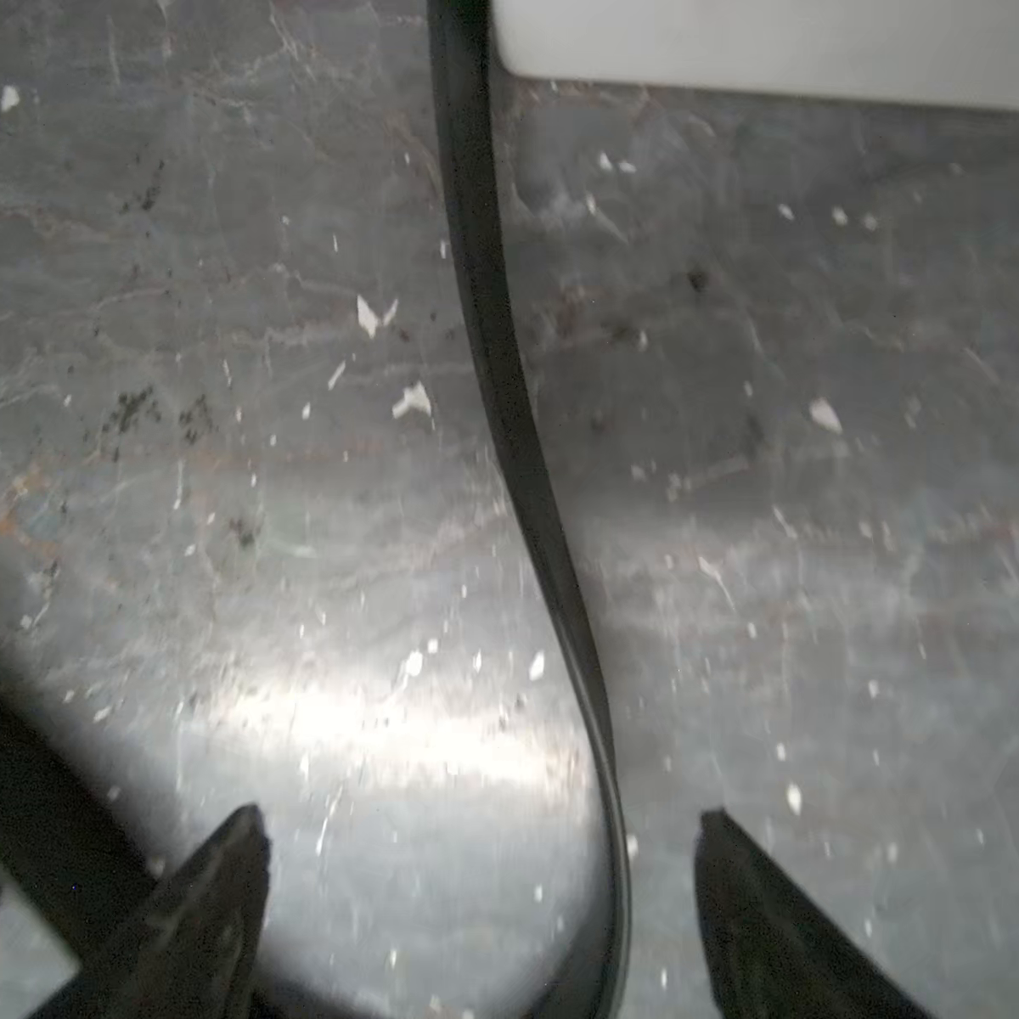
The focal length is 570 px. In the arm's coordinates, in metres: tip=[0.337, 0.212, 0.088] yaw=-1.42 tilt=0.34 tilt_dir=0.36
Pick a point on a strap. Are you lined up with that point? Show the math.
Strap: at (459, 104)
Where the gripper would land: (514, 660)
Gap right in the image ≈ -0.014 m
Gap up in the image ≈ 0.139 m
Image right, in the arm's axes = (cos(yaw), sin(yaw)) = (cos(-1.42), sin(-1.42)) = (0.150, -0.989)
Image up, in the arm's axes = (-sin(yaw), cos(yaw)) = (0.989, 0.150)
Move = gap right × image right + gap up × image up = -0.014 × (0.150, -0.989) + 0.139 × (0.989, 0.150) = (0.135, 0.035) m
New position = tip + move = (0.337, 0.212) + (0.135, 0.035) = (0.472, 0.247) m
Distance to move = √(0.135² + 0.035²) = 0.139 m
Lined up (within 0.02 m)? 0.139 ≥ 0.02, so no
